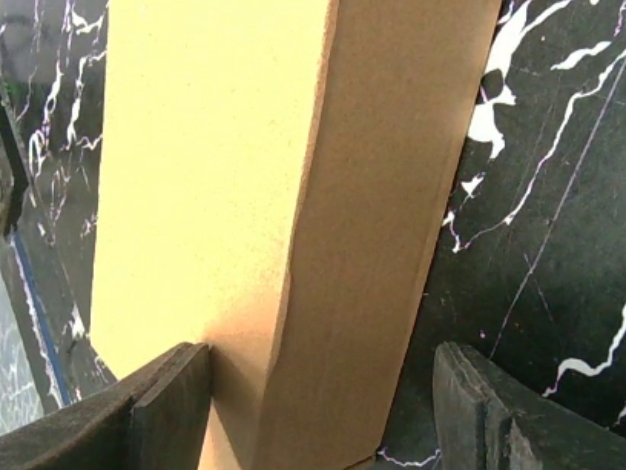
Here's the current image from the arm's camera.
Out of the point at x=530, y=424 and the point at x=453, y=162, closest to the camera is the point at x=530, y=424.
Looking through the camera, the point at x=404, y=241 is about 143 mm away.
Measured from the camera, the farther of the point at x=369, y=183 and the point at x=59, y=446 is the point at x=369, y=183.
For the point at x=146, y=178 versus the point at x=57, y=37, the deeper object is the point at x=57, y=37.
